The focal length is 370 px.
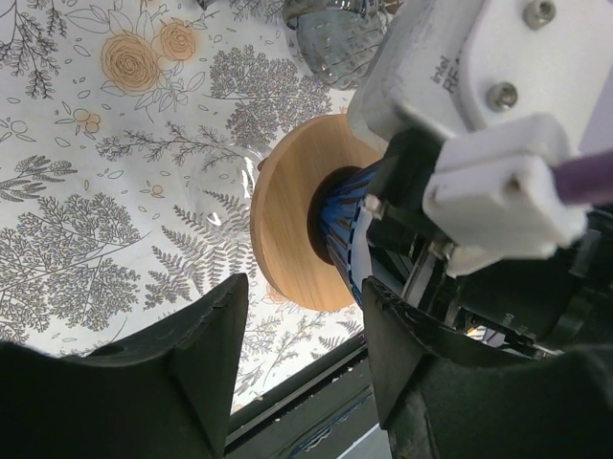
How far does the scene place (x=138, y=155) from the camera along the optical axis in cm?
28.3

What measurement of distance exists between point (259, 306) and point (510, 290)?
0.279 meters

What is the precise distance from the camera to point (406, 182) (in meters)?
0.075

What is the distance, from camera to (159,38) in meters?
0.276

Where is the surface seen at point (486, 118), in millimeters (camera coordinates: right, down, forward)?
(34, -22, 70)

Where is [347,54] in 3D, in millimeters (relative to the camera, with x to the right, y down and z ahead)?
(34, -154, 320)

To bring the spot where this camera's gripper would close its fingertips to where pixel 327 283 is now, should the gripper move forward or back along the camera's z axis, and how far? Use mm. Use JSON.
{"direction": "forward", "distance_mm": 76}

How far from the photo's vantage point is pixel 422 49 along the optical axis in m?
0.070

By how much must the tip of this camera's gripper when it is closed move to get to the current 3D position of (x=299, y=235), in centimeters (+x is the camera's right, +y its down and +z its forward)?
(-0.3, -1.8, 5.8)

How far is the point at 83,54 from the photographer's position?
0.250m

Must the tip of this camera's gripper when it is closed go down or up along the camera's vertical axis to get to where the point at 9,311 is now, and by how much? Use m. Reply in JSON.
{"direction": "down", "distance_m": 0.034}

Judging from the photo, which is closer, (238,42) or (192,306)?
(192,306)

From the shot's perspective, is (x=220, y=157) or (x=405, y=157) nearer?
(x=405, y=157)

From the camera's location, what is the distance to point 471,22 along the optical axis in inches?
2.76

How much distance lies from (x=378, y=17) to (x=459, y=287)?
9.42 inches

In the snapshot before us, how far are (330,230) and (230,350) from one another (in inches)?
3.75

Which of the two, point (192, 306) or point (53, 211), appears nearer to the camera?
point (192, 306)

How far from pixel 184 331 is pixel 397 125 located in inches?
2.57

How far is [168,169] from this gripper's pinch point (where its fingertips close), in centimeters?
19.8

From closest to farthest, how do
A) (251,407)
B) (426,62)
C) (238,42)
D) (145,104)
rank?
(426,62) → (145,104) → (238,42) → (251,407)

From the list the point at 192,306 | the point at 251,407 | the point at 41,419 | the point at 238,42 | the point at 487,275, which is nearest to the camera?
the point at 41,419

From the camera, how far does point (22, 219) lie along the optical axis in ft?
0.809

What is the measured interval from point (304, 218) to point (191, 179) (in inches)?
5.74

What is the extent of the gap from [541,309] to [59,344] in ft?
1.010

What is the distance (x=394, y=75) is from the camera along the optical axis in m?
0.071

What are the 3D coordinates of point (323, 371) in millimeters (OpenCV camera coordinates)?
(19, 170, 457)

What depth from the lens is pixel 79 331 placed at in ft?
0.919
